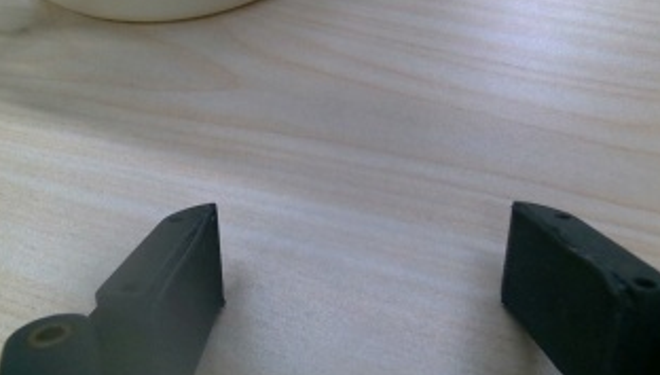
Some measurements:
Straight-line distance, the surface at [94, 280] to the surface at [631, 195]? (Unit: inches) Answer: The surface at [631, 195] lies at a distance from the surface at [94, 280] of about 5.4 in.
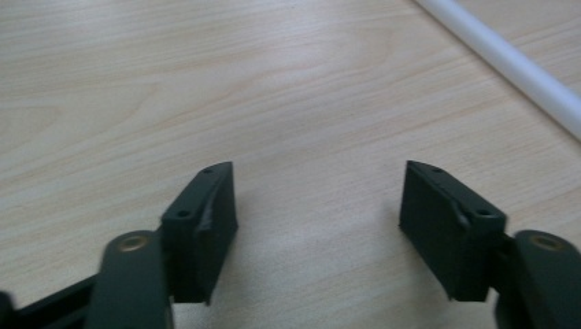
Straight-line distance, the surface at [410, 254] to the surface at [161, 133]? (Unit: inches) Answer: The surface at [161, 133] lies at a distance from the surface at [410, 254] of about 4.4 in.
